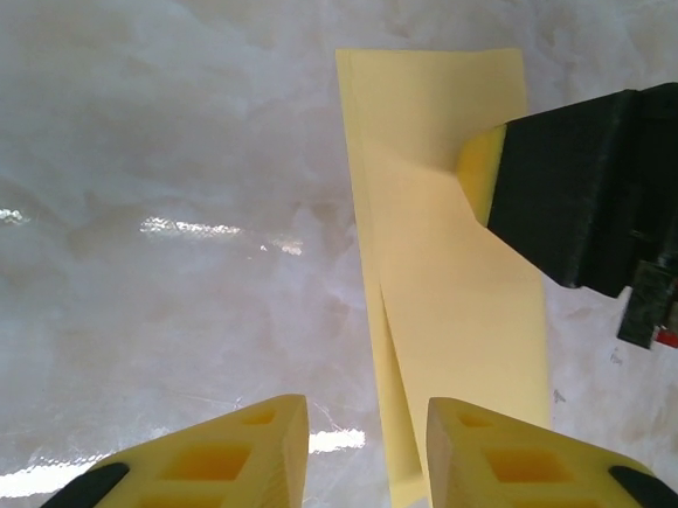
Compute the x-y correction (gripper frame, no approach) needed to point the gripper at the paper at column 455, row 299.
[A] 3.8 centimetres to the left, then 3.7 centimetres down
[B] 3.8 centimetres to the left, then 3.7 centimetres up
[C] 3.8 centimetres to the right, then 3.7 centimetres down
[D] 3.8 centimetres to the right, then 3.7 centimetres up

[C]

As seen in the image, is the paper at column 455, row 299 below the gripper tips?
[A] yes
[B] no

[B]

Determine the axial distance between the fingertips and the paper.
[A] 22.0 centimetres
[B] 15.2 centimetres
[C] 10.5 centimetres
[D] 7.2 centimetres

[C]

